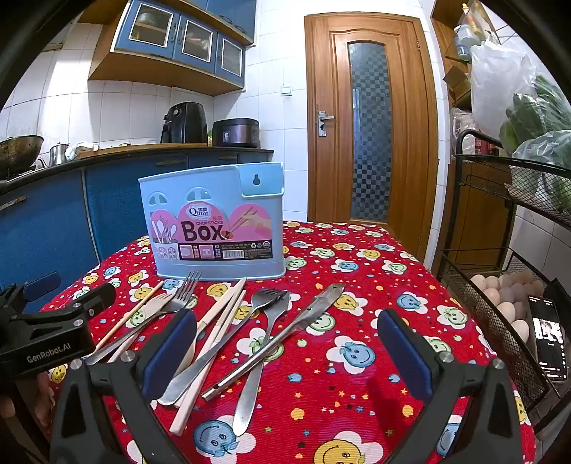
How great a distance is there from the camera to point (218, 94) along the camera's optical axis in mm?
1398

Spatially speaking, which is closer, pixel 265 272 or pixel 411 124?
pixel 265 272

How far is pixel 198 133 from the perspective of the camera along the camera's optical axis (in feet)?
3.319

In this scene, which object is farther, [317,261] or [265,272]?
[317,261]

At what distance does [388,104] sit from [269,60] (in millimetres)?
919

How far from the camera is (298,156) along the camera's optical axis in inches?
55.88

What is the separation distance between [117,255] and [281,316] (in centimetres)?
36.8

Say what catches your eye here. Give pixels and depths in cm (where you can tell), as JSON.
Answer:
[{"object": "red smiley-flower cloth", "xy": [357, 286], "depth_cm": 25.4}, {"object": "steel knife", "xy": [286, 332], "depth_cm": 17.9}, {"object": "wooden door", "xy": [371, 125], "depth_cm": 115.7}, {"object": "phone", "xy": [548, 339]}]

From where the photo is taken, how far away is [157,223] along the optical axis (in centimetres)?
24.8

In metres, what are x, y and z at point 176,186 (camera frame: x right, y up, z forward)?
(-0.130, 0.073, 0.228)

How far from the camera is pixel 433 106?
0.938 m

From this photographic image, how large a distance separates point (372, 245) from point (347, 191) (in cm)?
108.9

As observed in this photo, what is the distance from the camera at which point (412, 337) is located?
0.252 feet

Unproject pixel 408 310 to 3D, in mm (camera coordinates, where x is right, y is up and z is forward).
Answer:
(130, -66, 200)

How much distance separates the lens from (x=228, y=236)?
9.93 inches

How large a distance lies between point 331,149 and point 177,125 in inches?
37.20

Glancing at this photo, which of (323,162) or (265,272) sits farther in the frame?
(323,162)

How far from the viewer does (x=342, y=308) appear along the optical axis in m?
0.214
